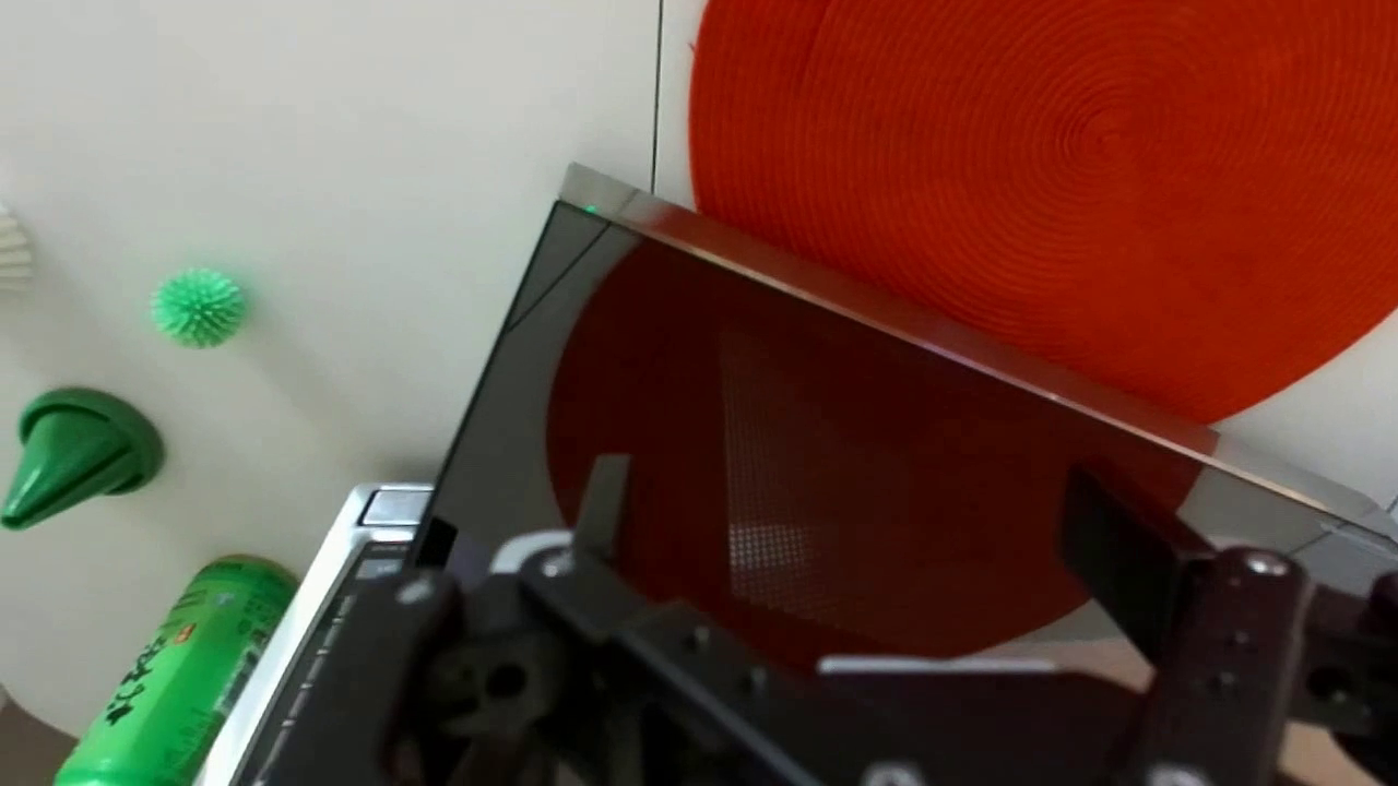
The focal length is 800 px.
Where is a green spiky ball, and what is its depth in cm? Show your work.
Position in the image: (199, 309)
Endpoints: (177, 341), (222, 273)
Size in pixels = sqrt((222 - 177)**2 + (341 - 273)**2) = 82 px
True size ~ 3.9 cm
Depth = focal length * true size / size in pixels = 800 * 3.9 / 82 = 38.0 cm
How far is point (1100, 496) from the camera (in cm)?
14.6
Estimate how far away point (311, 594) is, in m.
0.376
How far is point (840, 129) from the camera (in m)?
0.352
